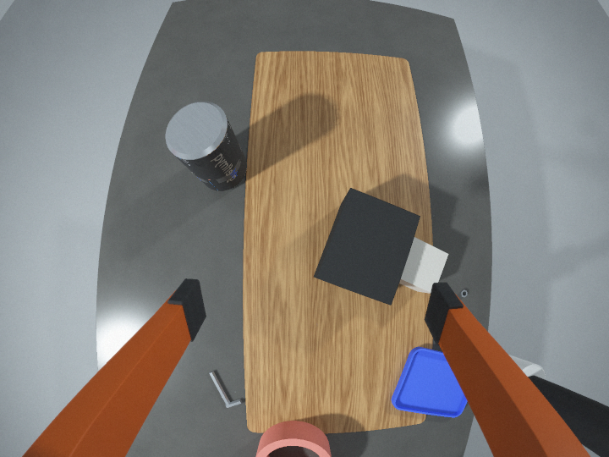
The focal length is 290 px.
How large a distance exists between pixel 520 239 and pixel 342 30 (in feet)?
4.96

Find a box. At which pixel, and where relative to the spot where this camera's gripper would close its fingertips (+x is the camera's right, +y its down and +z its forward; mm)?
(368,246), offset (59, -14, 166)

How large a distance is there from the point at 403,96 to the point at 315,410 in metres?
0.47

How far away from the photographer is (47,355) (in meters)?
1.19

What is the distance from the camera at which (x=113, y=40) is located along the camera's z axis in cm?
151.1

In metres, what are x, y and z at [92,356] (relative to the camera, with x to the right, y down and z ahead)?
(-1.158, 0.700, 1.209)

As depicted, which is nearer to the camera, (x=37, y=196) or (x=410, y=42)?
(x=410, y=42)

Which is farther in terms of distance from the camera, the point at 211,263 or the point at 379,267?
the point at 211,263

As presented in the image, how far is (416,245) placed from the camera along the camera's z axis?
31.9cm

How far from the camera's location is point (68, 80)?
1.46 meters

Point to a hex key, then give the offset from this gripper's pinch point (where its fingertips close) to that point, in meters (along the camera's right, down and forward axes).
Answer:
(222, 392), offset (-0.112, 0.182, 0.211)

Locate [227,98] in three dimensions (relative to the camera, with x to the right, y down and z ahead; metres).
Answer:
(-0.116, -0.194, 0.400)

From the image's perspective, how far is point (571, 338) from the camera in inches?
49.03

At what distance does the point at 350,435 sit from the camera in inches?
13.07

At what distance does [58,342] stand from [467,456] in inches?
97.08

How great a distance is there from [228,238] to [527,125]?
2000 millimetres

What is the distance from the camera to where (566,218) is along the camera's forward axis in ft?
4.46

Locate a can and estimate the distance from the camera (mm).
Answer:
[206, 145], 258 mm

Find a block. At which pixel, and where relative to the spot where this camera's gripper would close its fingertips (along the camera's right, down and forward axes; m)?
(423, 267), offset (0.131, 0.011, 0.192)

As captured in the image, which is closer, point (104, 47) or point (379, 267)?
point (379, 267)

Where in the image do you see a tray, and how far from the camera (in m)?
[429,386], 0.338 m

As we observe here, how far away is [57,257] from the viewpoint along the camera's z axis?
4.210ft
